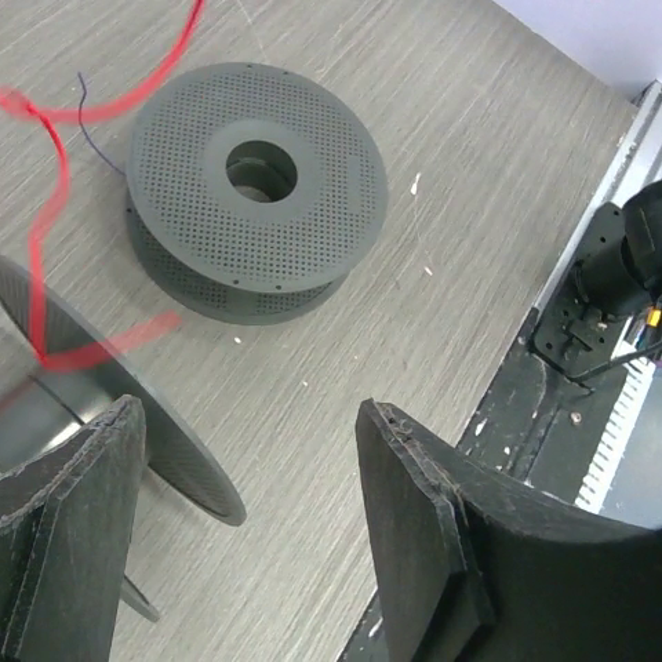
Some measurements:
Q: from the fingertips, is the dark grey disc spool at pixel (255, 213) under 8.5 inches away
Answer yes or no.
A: No
